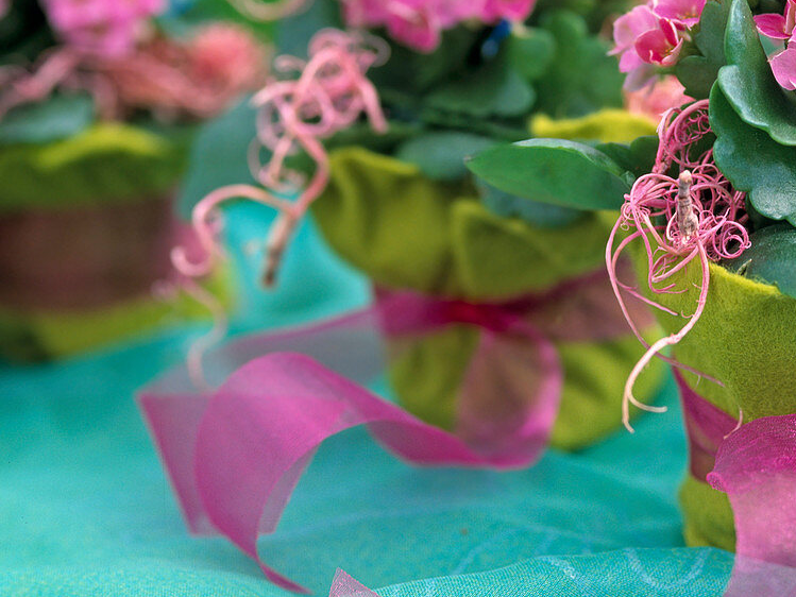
How far does the camera sit from the curly pink wire decoration located at (x=283, y=137)? No need to be exact.
Answer:
541 mm
Is the gap between the camera and the surface at (x=450, y=50) smaller than 300 mm? (Y/N)
Answer:
N
Estimate depth: the surface at (x=443, y=293). No need to be exact.
Answer:
544 mm
What's the z-distance of the surface at (x=419, y=244) from the camera? No need to be exact.
Answer:
523 mm
Guess how far the surface at (x=459, y=235) is from the lens. No need to be exact.
Answer:
511 mm
